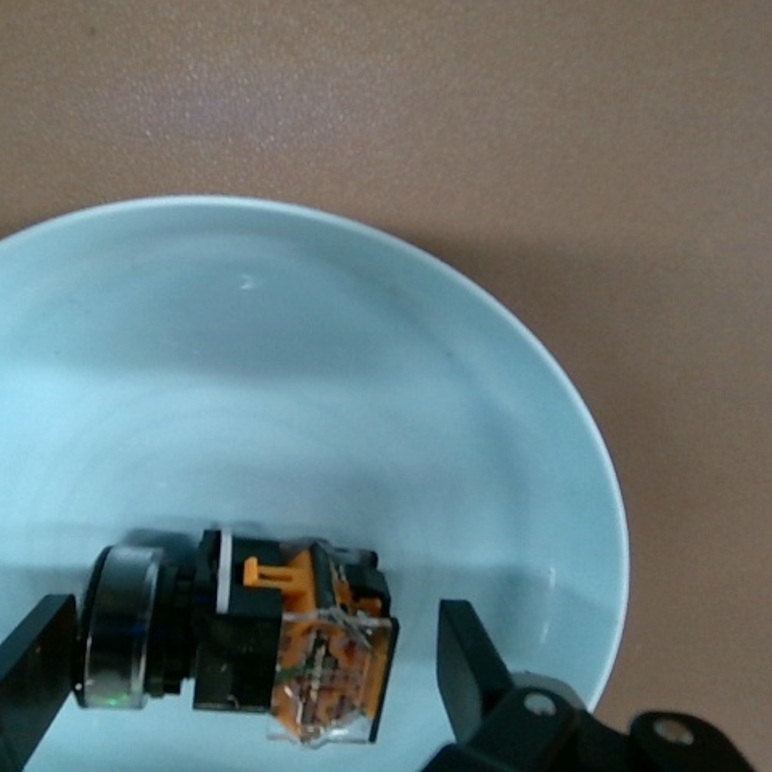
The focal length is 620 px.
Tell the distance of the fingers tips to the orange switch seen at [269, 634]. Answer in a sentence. From the fingertips, the distance to the orange switch seen at [269, 634] comes to 0.036m.
